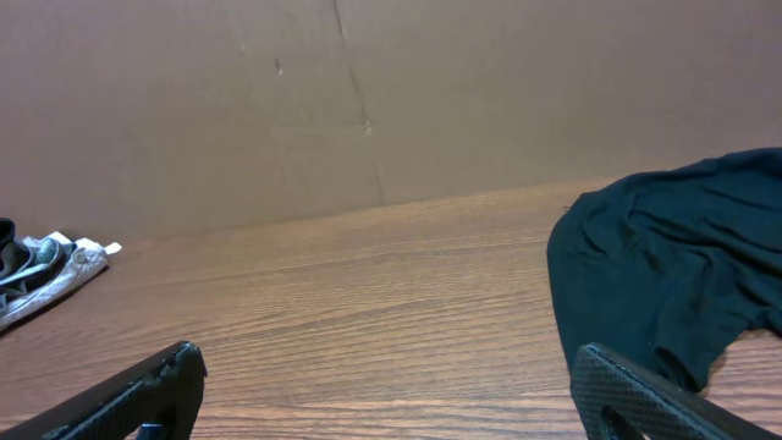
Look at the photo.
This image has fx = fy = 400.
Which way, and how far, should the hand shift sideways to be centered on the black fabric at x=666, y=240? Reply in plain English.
My estimate is 284 mm right.
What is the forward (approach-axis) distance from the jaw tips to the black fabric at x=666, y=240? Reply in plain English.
288 mm in the pointing direction.
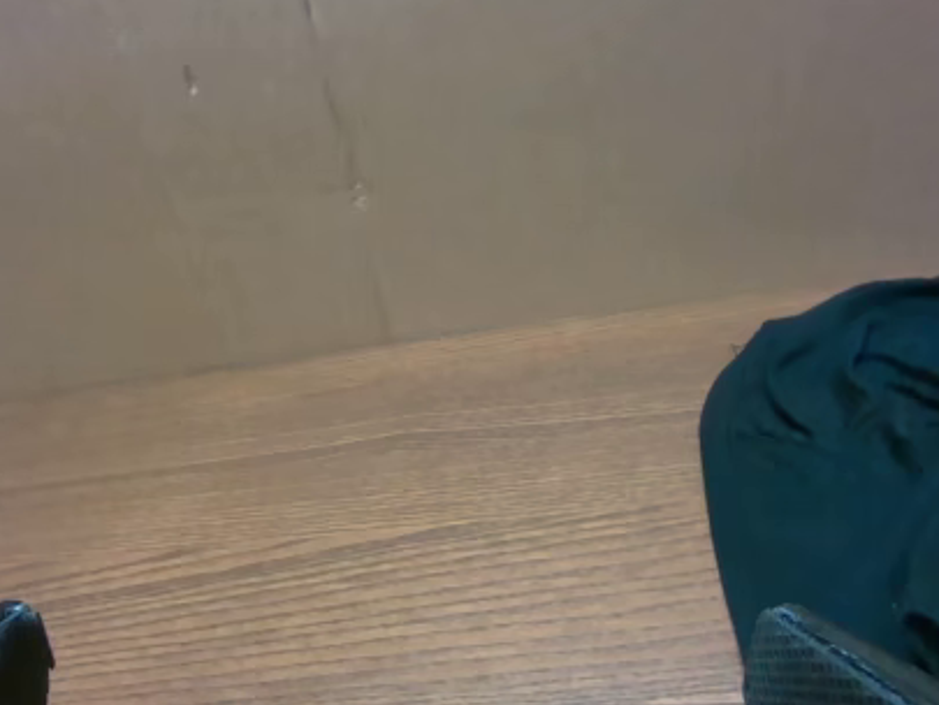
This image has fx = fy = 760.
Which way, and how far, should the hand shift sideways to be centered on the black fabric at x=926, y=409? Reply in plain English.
My estimate is 283 mm right.
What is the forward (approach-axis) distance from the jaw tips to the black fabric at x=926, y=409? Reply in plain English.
286 mm in the pointing direction.
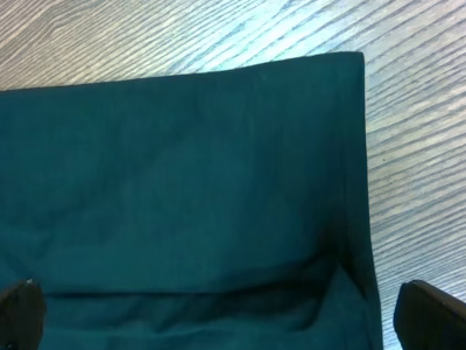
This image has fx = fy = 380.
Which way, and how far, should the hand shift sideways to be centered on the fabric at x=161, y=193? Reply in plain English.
My estimate is 51 mm left.
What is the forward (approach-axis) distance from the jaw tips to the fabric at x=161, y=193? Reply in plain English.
214 mm in the pointing direction.
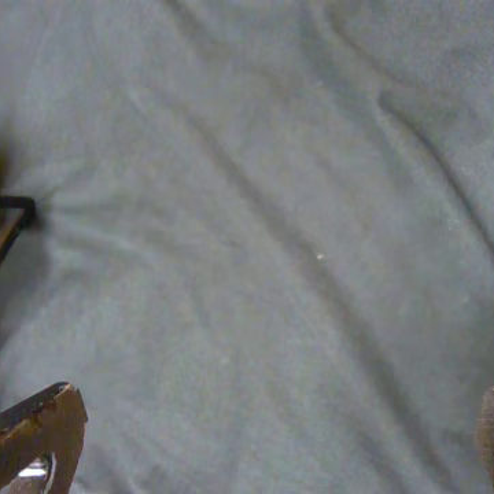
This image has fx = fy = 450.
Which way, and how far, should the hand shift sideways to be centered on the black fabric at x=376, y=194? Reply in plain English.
My estimate is 55 mm right.
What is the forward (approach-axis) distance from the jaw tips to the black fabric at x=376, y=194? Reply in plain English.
176 mm in the pointing direction.
